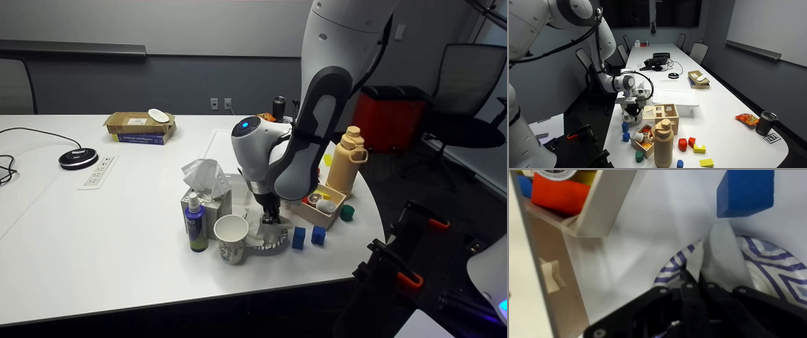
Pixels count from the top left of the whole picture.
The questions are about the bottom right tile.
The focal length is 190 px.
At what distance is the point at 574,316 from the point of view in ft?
0.694

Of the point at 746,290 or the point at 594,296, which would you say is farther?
the point at 594,296

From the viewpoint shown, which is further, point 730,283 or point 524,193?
point 524,193

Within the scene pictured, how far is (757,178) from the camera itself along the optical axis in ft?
0.438

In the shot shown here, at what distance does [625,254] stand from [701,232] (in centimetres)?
8.7

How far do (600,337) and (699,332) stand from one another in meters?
0.043

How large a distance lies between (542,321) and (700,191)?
0.580 feet

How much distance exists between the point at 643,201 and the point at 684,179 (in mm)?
49

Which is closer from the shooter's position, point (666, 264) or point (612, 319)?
point (612, 319)

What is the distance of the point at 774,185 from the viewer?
7.38 inches

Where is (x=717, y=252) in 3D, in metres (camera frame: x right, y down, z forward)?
(0.051, -0.001, 0.163)

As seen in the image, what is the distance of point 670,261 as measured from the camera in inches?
7.42

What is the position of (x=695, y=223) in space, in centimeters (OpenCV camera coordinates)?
(3.9, -3.2, 20.2)

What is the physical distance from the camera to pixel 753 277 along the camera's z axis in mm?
185

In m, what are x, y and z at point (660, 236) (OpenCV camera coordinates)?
(0.003, -0.019, 0.210)

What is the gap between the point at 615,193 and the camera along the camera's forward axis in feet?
0.612

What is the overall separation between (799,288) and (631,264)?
0.160 meters

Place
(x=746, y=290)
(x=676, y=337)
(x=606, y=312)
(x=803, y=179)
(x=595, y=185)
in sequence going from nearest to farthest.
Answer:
(x=676, y=337) → (x=746, y=290) → (x=595, y=185) → (x=803, y=179) → (x=606, y=312)

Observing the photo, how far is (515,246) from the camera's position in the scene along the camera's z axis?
86mm

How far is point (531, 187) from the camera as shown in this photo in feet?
0.644

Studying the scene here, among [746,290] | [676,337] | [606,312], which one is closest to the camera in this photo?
[676,337]

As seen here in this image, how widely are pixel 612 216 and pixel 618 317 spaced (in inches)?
5.30

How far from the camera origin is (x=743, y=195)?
0.138 m
